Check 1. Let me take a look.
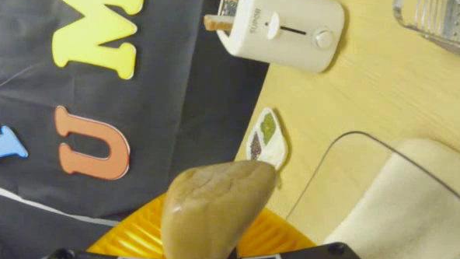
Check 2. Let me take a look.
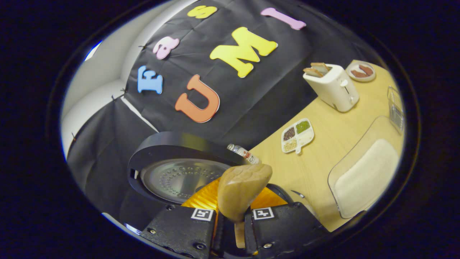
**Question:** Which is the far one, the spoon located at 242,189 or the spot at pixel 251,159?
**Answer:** The spot at pixel 251,159.

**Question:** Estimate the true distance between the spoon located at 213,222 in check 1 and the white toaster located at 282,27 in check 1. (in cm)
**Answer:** 31.2 cm.

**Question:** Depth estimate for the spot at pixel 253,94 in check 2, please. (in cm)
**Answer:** 66.4 cm.

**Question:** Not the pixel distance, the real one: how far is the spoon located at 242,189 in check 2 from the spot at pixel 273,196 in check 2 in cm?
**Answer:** 4.5 cm.

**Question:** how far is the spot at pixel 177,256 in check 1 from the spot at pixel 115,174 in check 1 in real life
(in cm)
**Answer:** 93.9 cm.

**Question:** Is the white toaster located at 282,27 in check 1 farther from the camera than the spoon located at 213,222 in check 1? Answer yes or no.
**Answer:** Yes.

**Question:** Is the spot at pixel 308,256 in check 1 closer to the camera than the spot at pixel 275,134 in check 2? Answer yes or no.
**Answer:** Yes.

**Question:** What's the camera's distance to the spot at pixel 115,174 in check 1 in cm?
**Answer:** 90.0 cm.

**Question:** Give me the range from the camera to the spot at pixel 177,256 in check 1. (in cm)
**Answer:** 7.6 cm.

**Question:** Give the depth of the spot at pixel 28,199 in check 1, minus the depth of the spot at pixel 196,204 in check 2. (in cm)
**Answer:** 88.1 cm.

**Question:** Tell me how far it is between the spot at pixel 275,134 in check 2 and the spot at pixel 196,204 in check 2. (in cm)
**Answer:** 65.7 cm.

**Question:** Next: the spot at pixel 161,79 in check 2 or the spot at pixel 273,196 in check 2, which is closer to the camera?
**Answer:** The spot at pixel 273,196 in check 2.

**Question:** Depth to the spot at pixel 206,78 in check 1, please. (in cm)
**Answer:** 71.7 cm.

